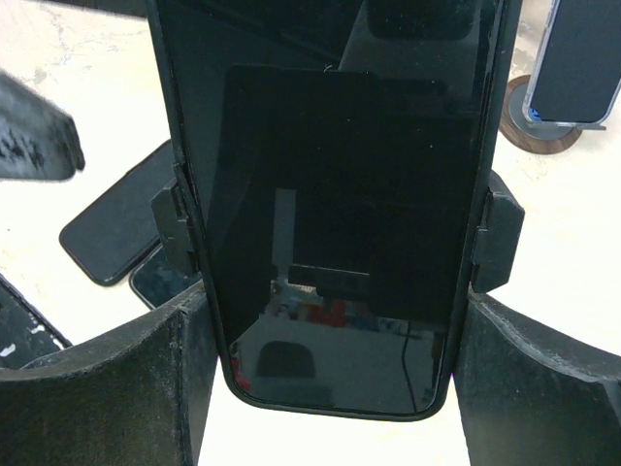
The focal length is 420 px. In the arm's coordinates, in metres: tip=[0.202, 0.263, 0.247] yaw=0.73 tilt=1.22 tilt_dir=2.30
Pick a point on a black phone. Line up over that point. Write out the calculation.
Black phone: at (335, 159)
Spot straight below the gripper: (334, 282)
Error right in the picture ≈ 0.001 m
Error up in the picture ≈ 0.016 m
Picture right, in the arm's axes = (cos(yaw), sin(yaw)) = (cos(0.73), sin(0.73)) = (0.745, 0.667)
Picture up, in the arm's axes = (-sin(yaw), cos(yaw)) = (-0.667, 0.745)
Move = error right × picture right + error up × picture up = 0.001 × (0.745, 0.667) + 0.016 × (-0.667, 0.745) = (-0.010, 0.013) m
New position = tip + move = (0.202, 0.263) + (-0.010, 0.013) = (0.192, 0.276) m
Length of the move = √((-0.010)² + 0.013²) = 0.016 m
Already lined up (within 0.02 m)? 0.016 < 0.02, so yes
